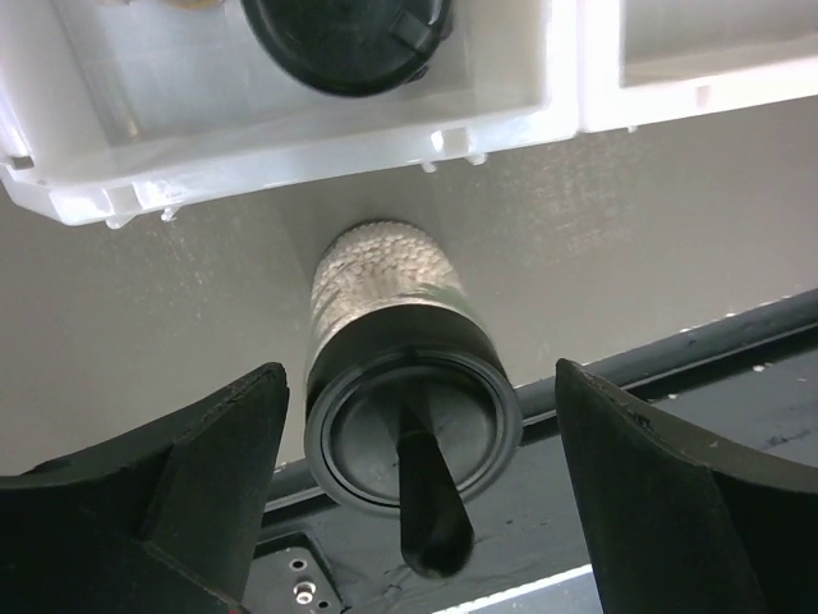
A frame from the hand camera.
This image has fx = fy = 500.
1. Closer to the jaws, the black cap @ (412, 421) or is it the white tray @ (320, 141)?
black cap
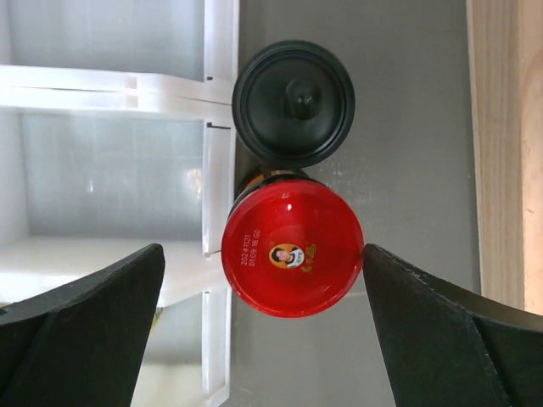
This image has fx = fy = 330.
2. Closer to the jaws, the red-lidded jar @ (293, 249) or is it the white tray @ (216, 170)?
red-lidded jar
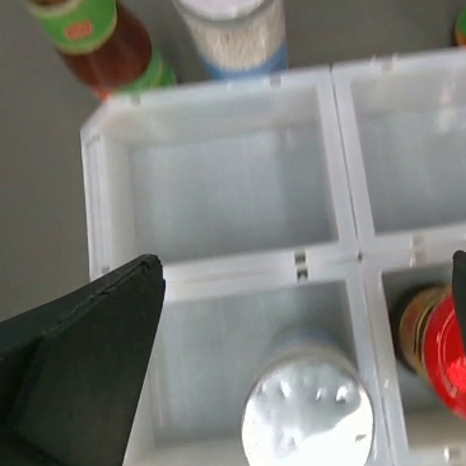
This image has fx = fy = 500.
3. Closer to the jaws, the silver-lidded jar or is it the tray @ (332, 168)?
silver-lidded jar
